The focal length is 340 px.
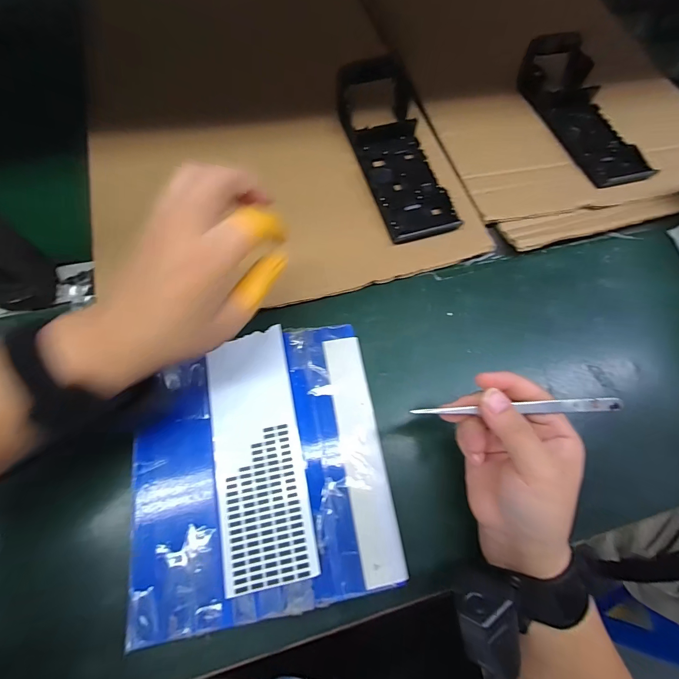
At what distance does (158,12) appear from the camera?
55.4 cm

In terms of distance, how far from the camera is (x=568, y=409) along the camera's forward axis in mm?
221

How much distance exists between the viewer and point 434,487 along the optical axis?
27.3 centimetres

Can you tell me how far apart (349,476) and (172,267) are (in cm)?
19.7

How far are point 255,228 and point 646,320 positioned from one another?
38.5 centimetres

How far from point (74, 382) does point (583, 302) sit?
1.420 feet

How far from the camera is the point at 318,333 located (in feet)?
1.015

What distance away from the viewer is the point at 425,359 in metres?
0.313

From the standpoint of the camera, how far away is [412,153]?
0.387 metres

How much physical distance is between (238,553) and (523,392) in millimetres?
229

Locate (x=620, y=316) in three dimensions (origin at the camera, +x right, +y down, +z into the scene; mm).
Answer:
(284, -23, 340)

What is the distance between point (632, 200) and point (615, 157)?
61mm

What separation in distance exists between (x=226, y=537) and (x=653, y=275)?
0.491 m

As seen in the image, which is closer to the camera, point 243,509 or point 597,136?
point 243,509

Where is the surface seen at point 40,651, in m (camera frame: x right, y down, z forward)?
(-0.247, 0.258, 0.278)

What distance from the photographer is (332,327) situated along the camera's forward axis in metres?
0.313

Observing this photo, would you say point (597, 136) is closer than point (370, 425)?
No

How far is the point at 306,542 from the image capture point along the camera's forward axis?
0.244 meters

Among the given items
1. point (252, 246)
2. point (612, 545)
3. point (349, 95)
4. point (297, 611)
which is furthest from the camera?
point (612, 545)

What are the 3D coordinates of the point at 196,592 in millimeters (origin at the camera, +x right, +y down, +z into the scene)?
(-99, 175, 233)

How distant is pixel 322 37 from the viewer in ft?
2.313

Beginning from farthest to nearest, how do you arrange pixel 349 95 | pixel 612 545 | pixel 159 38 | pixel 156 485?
pixel 159 38, pixel 612 545, pixel 349 95, pixel 156 485

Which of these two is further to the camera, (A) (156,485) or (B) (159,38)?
(B) (159,38)
